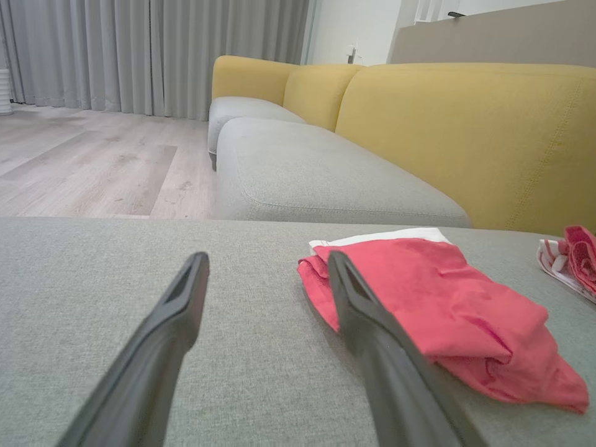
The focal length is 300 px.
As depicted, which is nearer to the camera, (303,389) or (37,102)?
(303,389)

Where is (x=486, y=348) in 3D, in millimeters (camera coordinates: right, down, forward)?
(114, 76, 189)

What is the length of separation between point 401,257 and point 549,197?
0.616 m

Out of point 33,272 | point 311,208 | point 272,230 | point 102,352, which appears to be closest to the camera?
point 102,352

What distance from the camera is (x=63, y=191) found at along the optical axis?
1.187m

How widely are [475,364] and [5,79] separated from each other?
3.379 metres

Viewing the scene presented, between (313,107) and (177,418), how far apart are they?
1930 mm

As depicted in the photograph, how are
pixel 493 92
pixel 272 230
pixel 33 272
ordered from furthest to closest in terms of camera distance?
pixel 493 92 > pixel 272 230 > pixel 33 272

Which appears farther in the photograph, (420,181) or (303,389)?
(420,181)

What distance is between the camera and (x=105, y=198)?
1195 millimetres

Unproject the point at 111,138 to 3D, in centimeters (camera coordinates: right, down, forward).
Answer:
(-134.5, -62.2, 207.7)

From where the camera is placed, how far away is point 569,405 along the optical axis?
20.6cm

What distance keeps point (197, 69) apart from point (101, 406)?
11.793 feet

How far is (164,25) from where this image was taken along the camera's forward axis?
2.858 metres

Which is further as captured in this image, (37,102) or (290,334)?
(37,102)

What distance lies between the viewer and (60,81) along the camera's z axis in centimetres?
278.2

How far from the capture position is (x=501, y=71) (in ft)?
2.626

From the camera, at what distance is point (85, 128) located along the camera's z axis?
2.189m

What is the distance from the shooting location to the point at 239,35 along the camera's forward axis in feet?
10.102

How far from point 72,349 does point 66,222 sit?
0.690 feet

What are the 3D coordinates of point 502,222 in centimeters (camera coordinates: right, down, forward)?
(46.6, -0.1, 73.5)

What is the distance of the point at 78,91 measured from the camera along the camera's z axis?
286.3 cm

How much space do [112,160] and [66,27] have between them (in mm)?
2112
